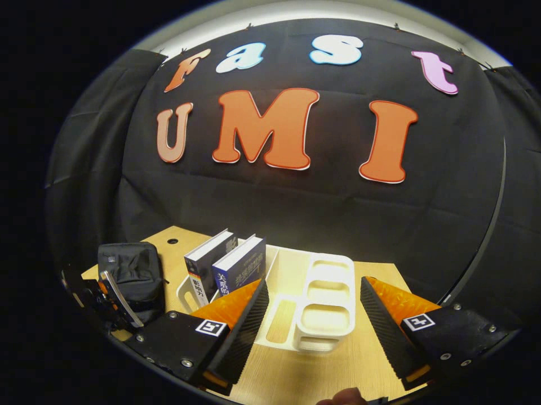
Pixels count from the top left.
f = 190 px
Tell me if point (389, 242) is nearer to the camera than 200 mm. Reply YES or NO.
NO.
For this image, determine the depth of point (211, 228).
The camera is 783 mm from point (211, 228).
Compare the depth of the bookshelf seen at (323, 298) and point (305, 111); which is closer to the camera?
The bookshelf seen at (323, 298) sits closer.
